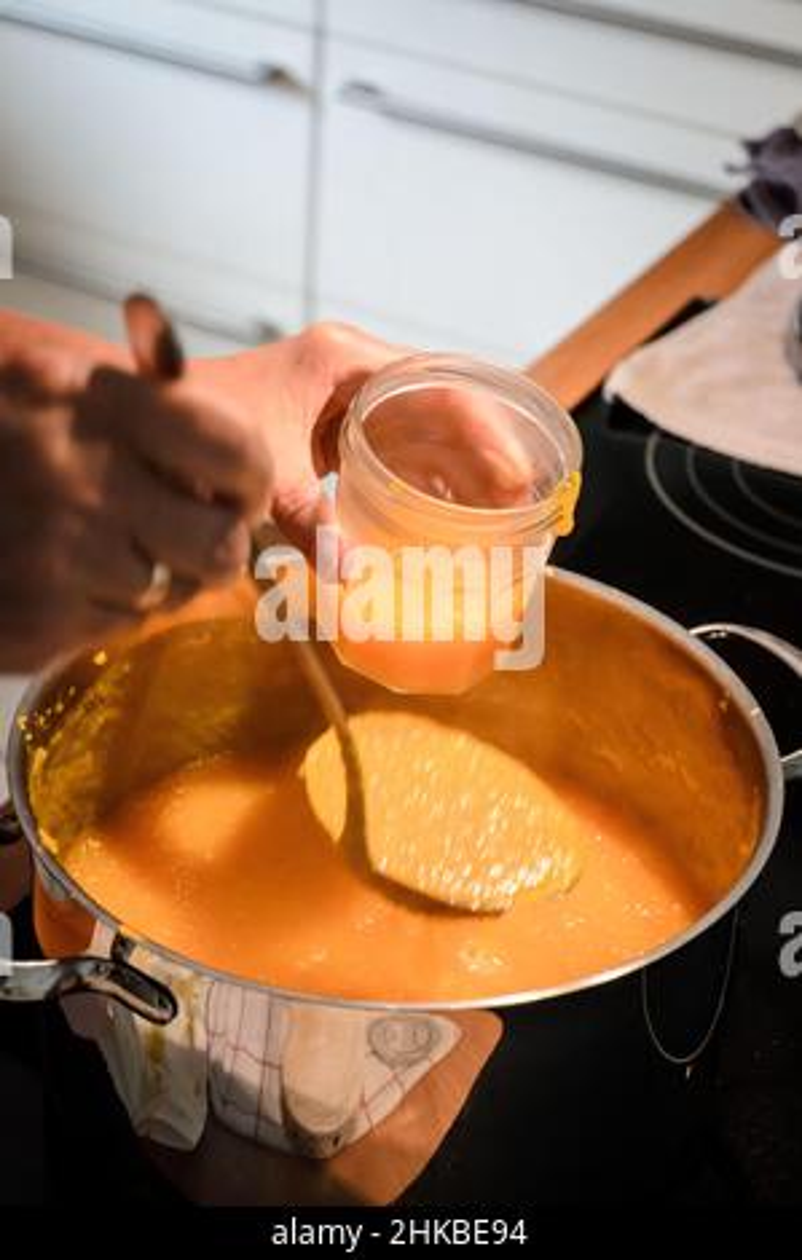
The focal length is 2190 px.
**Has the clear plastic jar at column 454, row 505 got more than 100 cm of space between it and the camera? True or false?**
False.

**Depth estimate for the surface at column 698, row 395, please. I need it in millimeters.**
Approximately 1048 mm.

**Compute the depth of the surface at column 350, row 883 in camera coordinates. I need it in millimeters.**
Approximately 852 mm.

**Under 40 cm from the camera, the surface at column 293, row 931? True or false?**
False.

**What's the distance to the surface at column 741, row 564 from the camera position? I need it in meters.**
Approximately 0.982 m.

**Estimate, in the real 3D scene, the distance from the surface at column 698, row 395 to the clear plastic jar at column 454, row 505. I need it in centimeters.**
Approximately 32.9 cm.

